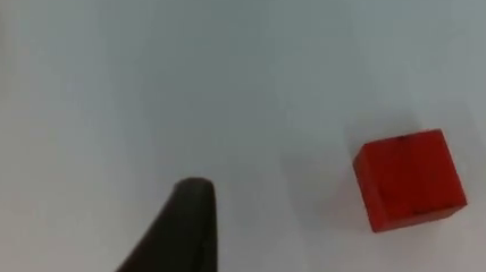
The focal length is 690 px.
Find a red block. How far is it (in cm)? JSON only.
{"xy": [410, 184], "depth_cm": 41.2}
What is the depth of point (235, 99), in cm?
48.8
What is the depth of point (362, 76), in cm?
49.5
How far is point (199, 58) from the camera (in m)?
0.502
